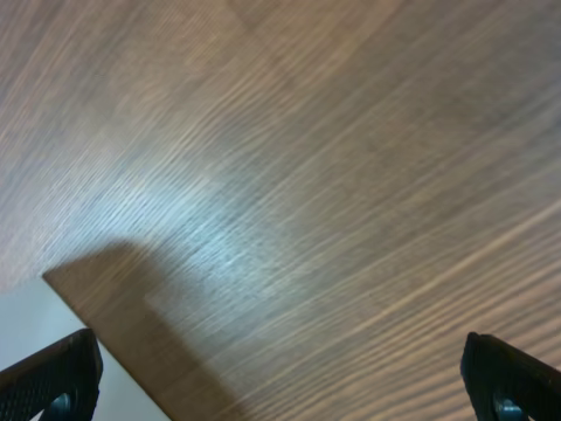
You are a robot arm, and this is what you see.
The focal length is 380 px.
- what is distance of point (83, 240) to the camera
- Estimated at 27.9 cm.
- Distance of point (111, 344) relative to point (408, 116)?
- It's about 26.8 cm.
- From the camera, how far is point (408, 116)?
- 18.9 cm from the camera.
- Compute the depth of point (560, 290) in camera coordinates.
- Close to 18.5 cm.
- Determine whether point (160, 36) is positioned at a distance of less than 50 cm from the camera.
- Yep.
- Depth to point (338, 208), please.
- 21.2 cm.
